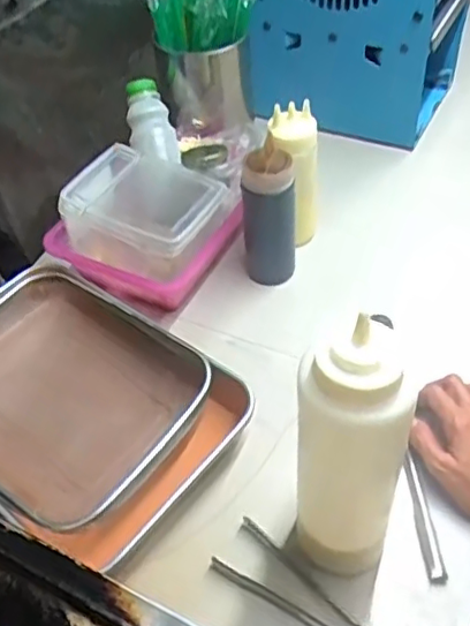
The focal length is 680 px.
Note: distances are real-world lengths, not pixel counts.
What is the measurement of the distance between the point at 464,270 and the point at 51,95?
1.351m

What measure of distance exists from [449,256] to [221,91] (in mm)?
1113

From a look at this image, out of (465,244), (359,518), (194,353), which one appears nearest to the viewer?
(359,518)

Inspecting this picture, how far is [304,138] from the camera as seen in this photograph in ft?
2.446

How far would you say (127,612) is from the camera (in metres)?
0.395

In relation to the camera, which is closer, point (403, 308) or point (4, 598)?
point (4, 598)

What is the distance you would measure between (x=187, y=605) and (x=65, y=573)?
0.204 m

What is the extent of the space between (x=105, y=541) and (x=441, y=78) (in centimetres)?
86.1

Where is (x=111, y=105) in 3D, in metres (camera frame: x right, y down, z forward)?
(-0.173, -0.291, 0.930)

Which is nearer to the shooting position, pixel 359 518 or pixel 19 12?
pixel 359 518

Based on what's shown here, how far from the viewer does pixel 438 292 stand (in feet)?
6.341

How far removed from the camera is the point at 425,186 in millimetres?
1565

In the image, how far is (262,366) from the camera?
0.742 metres

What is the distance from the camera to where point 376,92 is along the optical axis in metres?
0.999

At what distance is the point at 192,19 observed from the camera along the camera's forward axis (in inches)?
32.89

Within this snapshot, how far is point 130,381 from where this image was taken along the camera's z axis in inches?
28.72

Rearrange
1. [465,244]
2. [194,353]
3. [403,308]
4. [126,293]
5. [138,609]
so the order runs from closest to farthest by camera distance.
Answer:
[138,609], [194,353], [126,293], [465,244], [403,308]

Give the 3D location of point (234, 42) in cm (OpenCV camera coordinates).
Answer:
(-0.1, -34.9, 85.8)

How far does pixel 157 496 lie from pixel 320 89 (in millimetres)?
639

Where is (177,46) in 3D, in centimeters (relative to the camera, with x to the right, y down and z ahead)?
(-7.3, -33.9, 84.6)

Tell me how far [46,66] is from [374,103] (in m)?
0.492

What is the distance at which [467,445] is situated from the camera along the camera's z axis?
1.994 feet

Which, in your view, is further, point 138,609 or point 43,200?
point 43,200
